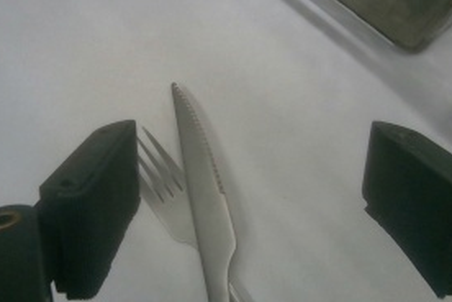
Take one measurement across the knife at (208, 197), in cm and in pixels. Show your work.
Physical span ≈ 1.8 cm
Edge pixels: (190, 201), (223, 195)
Span in pixels = √((223 − 190)² + (201 − 195)²) = 34 px
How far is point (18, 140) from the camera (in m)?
0.218
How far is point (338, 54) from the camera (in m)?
0.212
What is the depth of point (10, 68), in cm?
23.8
